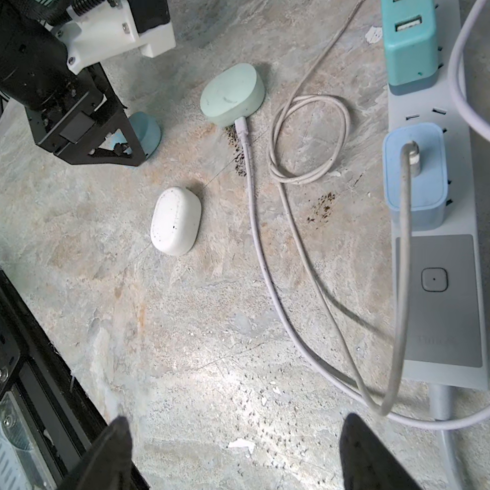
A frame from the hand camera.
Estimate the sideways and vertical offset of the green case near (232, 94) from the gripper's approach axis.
0.1 centimetres to the right, 6.2 centimetres up
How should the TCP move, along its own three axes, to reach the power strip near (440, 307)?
11.4 centimetres to the right, 2.5 centimetres down, 8.8 centimetres forward
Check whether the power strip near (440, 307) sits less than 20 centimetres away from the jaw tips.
Yep
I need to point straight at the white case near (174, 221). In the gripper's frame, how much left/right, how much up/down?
4.9 centimetres to the left, 3.0 centimetres down
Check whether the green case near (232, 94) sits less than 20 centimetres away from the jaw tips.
Nope
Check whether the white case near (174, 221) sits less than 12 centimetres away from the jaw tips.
Nope
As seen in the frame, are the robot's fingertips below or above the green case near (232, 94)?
Below
